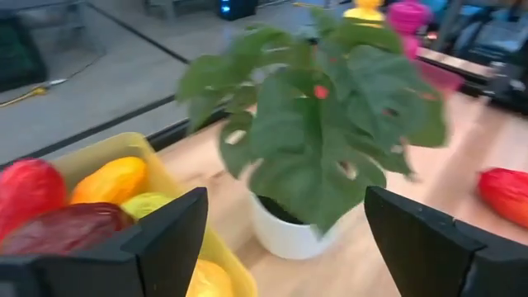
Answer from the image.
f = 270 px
(1) If the dark red wrinkled fruit at pixel (x=67, y=230) were shoved sideways into the orange-red fruit at pixel (x=503, y=182), which side of the dark red wrinkled fruit at pixel (x=67, y=230) would take the hit, left or right, as the camera sees it?
[a] right
[b] left
Solution: [a]
(2) The dark red wrinkled fruit at pixel (x=67, y=230) sits toward which compass direction, west or east, if this photo was taken with the camera level and looking north?
[a] east
[b] west
Solution: [b]
(3) With a depth crop keeping only points closer than some threshold, which of the dark red wrinkled fruit at pixel (x=67, y=230) or the orange-red fruit at pixel (x=503, y=182) could be kept while the other is removed?
[a] the dark red wrinkled fruit
[b] the orange-red fruit
Solution: [a]
